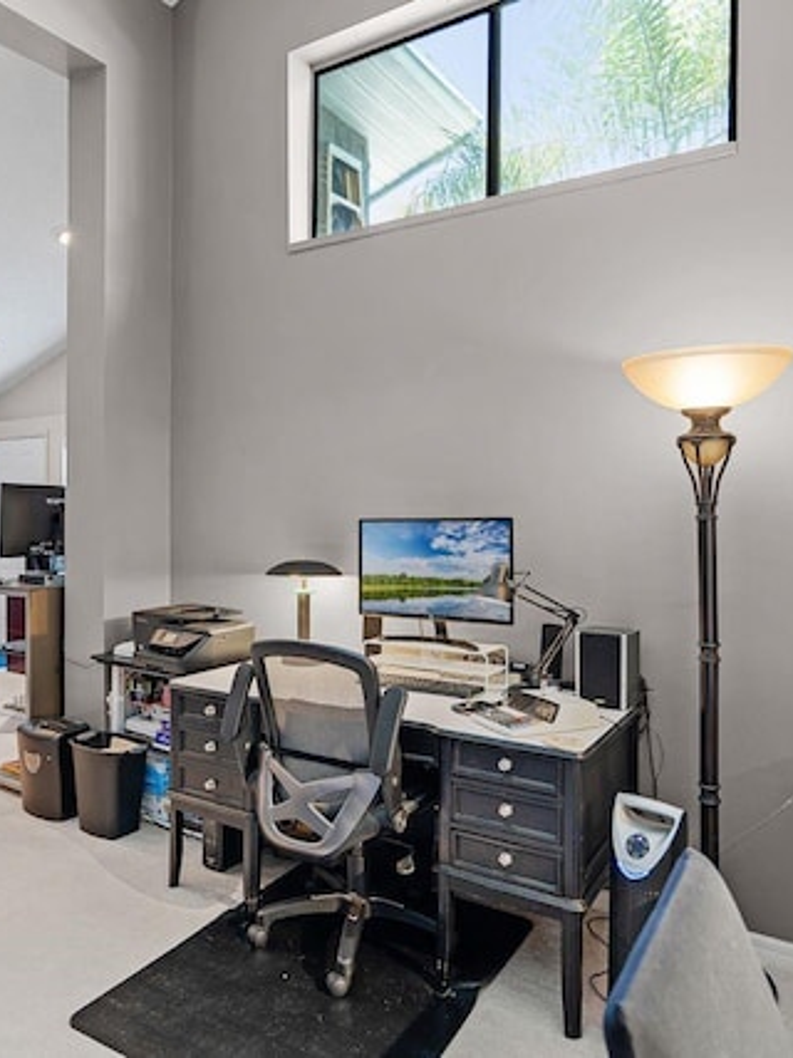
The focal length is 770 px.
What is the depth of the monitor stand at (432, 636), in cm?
293.8
